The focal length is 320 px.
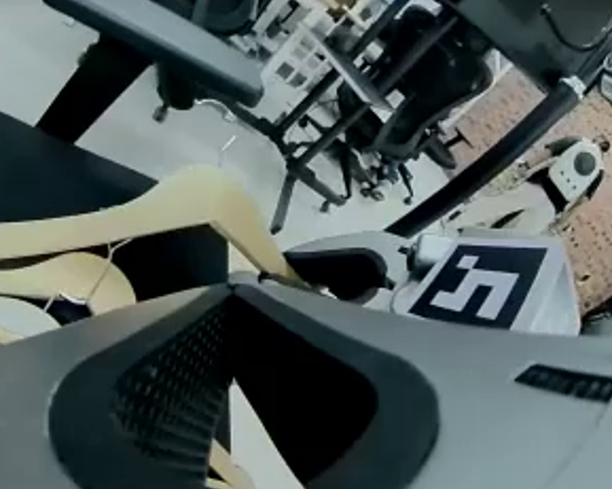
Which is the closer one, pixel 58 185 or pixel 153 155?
pixel 58 185

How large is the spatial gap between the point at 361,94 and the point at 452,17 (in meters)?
0.46

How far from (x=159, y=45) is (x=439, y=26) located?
112.5 cm

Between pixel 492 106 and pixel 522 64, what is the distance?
4.35m

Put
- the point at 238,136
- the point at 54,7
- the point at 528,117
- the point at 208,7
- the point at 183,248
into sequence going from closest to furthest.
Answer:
1. the point at 54,7
2. the point at 183,248
3. the point at 528,117
4. the point at 208,7
5. the point at 238,136

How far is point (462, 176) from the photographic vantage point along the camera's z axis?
0.61 m

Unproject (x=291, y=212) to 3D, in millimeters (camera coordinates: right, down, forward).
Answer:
(-63, -136, 1433)

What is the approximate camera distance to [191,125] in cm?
122.1

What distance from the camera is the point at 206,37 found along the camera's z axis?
0.28 m

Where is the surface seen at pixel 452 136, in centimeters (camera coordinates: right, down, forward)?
(128.2, -83.6, 262.2)

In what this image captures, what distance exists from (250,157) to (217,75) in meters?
1.18

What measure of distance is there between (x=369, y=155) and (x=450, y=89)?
0.88 metres

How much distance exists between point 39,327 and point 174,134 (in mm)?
1077

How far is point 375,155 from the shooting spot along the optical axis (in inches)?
86.81

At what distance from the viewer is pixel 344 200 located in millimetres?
1749

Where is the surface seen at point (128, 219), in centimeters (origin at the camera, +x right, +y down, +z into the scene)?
(-10.7, -1.0, 17.9)

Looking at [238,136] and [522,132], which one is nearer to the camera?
[522,132]

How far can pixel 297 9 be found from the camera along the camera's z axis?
2.04 m

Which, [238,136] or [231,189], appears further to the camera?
[238,136]

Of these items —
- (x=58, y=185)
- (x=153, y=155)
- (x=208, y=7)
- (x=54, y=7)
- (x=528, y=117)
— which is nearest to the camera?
(x=54, y=7)

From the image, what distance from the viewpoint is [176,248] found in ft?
1.19

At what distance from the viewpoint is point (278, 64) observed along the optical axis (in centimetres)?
122.7

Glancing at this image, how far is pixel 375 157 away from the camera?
2207mm
